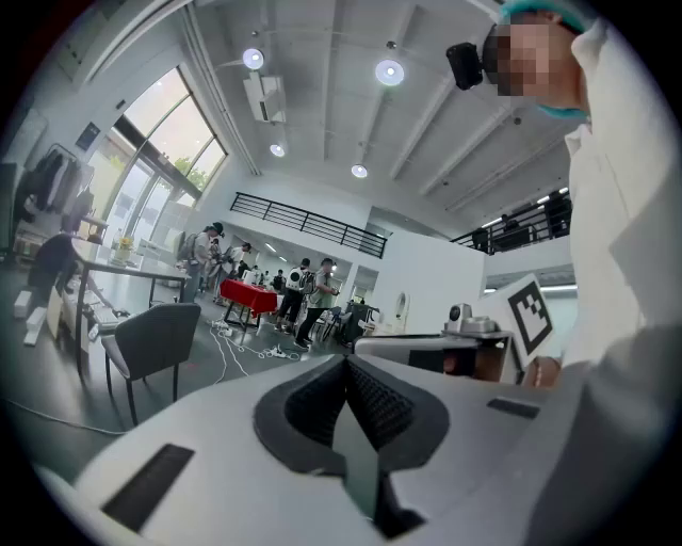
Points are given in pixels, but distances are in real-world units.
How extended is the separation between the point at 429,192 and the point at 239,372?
7.889 m

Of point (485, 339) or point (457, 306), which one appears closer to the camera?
point (485, 339)

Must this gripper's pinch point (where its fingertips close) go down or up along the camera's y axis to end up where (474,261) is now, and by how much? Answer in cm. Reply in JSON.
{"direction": "up", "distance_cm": 21.0}

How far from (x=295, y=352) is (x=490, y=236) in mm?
5027

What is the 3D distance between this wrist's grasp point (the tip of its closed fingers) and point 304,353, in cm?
275.6

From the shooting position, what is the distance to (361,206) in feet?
19.724

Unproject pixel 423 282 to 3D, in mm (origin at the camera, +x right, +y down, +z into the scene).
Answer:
(1520, 163, 2849)

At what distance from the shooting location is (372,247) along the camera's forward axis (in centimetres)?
585.4

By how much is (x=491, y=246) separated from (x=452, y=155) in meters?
3.372

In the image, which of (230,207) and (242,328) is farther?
(230,207)

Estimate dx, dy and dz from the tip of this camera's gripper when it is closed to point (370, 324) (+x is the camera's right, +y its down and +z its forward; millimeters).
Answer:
(621, 1139, 3491)

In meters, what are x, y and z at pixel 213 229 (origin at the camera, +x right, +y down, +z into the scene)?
(-2.054, -0.694, 2.096)

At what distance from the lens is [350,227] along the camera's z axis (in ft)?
19.086

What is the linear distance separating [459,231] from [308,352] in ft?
25.073

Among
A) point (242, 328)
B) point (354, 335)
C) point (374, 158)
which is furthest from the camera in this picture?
point (374, 158)

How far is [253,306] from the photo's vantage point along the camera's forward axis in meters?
2.309

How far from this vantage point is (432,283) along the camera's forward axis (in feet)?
8.508

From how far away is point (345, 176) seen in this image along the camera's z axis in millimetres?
5987

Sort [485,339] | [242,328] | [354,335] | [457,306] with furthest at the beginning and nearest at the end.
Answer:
[354,335]
[242,328]
[457,306]
[485,339]

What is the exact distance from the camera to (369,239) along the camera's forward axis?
19.263 ft

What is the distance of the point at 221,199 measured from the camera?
4712mm

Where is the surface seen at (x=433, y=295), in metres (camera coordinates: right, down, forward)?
(1.490, 0.373, 2.445)

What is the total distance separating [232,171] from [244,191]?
38.35 inches

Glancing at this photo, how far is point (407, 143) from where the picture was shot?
4.269m

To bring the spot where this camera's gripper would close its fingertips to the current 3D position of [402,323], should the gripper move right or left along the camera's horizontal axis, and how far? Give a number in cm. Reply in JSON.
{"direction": "right", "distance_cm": 114.0}

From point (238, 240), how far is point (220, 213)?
185.6cm

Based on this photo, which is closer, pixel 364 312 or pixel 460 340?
pixel 460 340
